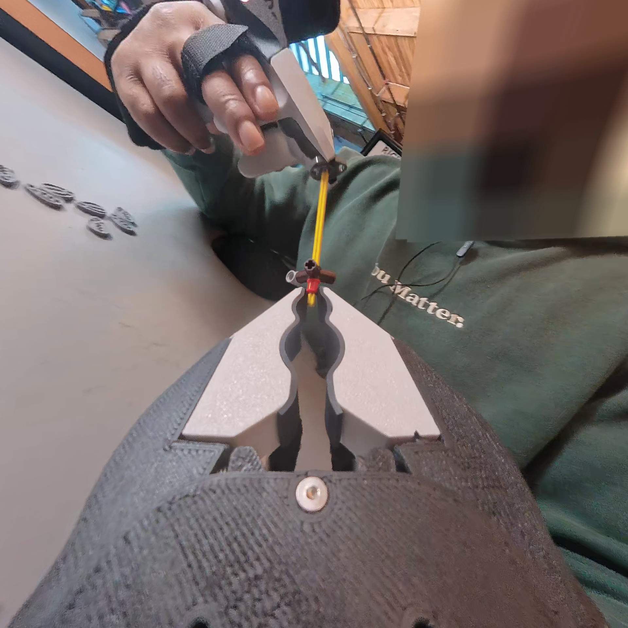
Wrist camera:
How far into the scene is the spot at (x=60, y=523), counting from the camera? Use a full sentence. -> The distance from the camera to the spot at (x=60, y=523) is 3.6 in.
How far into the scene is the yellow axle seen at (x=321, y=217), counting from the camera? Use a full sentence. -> The distance from the camera to the yellow axle seen at (x=321, y=217) is 6.4 in.
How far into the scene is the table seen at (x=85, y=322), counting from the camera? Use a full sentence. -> The distance from the camera to the table seen at (x=85, y=322) is 6.0 in.
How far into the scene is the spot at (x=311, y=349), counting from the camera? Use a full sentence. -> The distance from the camera to the spot at (x=311, y=349) is 13.9 in.
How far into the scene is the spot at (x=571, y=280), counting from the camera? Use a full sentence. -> The distance from the camera to the spot at (x=571, y=280) is 9.5 in.
